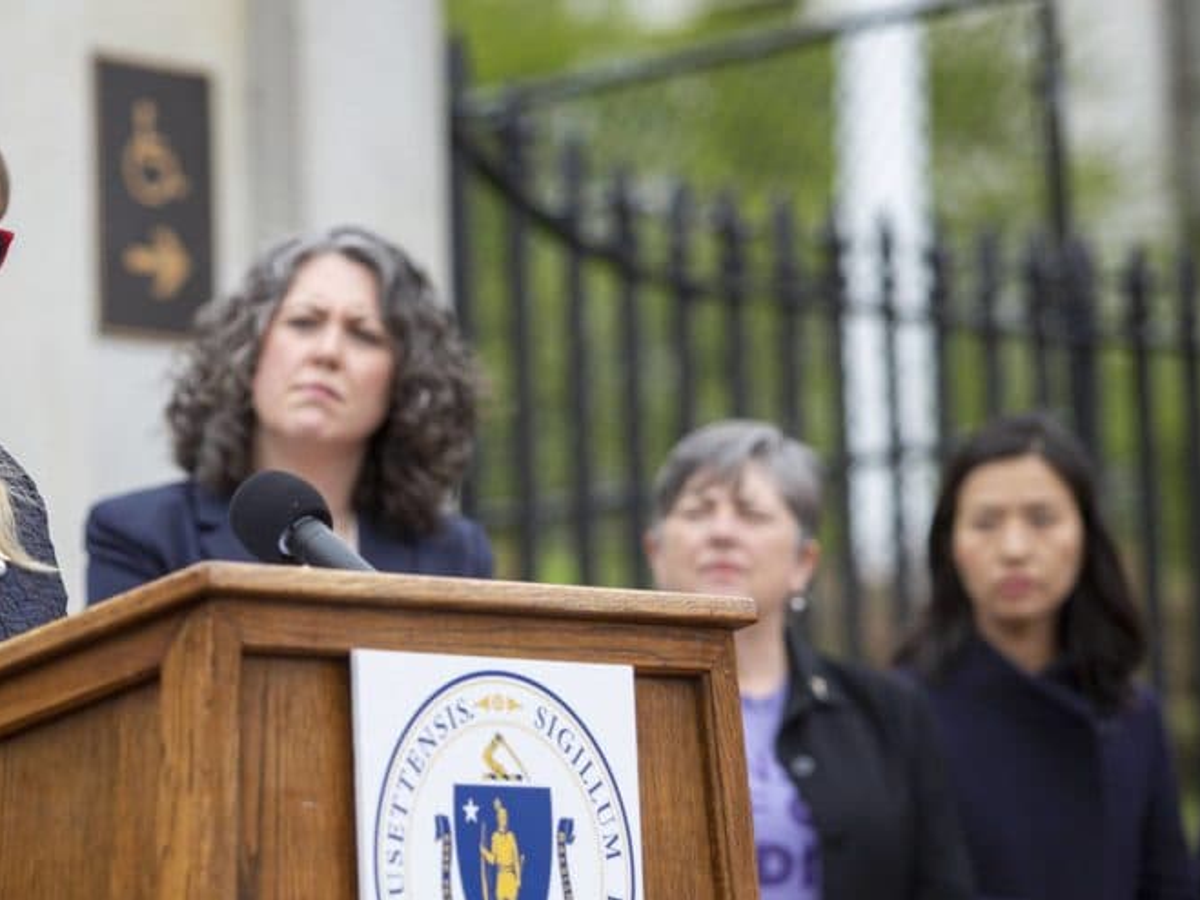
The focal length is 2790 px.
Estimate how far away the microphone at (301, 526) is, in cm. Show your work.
Edges: (233, 495), (374, 569)
Real size across the view ≈ 16.0 cm
Size in pixels = √((374 − 233)² + (569 − 495)²) = 159 px
Depth = focal length × real size ÷ size in pixels = 2790 × 16.0 ÷ 159 = 280.8 cm
